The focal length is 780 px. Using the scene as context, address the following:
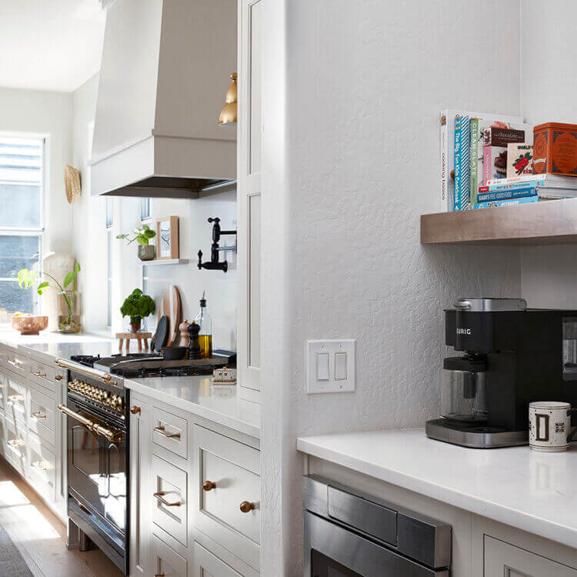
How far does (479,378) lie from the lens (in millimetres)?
1669

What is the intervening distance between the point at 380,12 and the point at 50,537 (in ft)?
10.6

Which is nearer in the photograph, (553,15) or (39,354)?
(553,15)

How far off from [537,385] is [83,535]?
2786mm

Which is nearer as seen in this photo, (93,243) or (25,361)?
(25,361)

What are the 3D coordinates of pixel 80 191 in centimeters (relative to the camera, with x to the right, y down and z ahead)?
(-177, -83, 660)

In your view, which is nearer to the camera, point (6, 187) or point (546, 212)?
point (546, 212)

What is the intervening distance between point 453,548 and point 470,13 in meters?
1.26

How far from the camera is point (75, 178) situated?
21.5ft

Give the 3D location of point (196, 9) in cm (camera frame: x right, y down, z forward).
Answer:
(-42, -127, 354)

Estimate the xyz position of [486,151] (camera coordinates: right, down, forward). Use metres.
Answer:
(0.46, -0.32, 1.80)

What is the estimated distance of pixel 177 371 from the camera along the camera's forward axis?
10.8ft

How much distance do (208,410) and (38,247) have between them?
5004 millimetres

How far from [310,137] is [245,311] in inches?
31.0

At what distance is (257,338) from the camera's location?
2.35 meters

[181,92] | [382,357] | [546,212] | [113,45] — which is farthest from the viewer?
[113,45]

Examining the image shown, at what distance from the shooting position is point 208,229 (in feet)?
13.9

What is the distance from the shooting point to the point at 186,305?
4.56 m

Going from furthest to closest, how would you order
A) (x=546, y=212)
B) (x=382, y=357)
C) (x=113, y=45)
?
(x=113, y=45) > (x=382, y=357) > (x=546, y=212)

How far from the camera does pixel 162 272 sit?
196 inches

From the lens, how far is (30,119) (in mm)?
6664

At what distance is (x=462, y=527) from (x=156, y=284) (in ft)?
13.1

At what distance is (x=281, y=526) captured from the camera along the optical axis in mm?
1732
